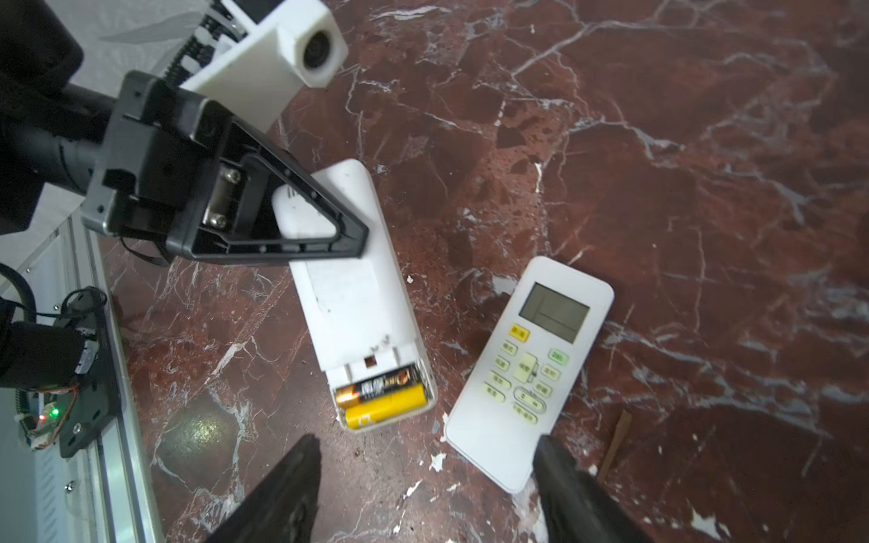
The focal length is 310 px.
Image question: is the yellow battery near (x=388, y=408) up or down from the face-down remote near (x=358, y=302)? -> Down.
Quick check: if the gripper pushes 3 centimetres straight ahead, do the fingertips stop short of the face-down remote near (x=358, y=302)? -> Yes.
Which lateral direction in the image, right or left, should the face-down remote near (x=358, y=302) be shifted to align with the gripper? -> Right.
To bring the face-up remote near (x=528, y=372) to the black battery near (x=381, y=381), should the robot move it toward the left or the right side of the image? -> Left.
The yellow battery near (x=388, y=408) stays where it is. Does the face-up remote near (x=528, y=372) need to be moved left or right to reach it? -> Left.
